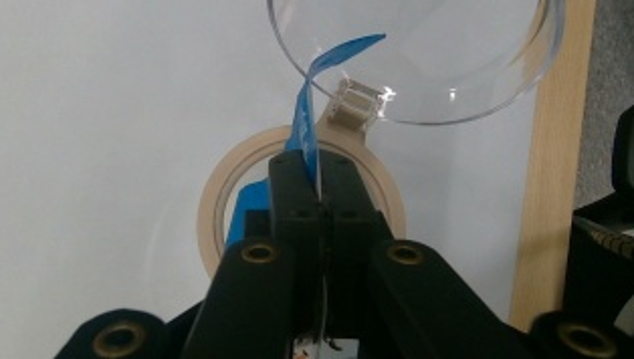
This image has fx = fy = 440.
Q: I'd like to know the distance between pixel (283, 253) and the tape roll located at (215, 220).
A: My estimate is 8.9 cm.
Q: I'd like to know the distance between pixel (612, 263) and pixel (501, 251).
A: My estimate is 9.7 cm.
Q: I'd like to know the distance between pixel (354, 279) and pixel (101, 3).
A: My estimate is 26.7 cm.
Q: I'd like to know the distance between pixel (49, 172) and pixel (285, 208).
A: My estimate is 21.2 cm.
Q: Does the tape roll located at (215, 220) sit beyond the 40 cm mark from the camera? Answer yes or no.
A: no
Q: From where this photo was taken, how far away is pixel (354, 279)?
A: The camera is 8.7 cm from pixel (354, 279).
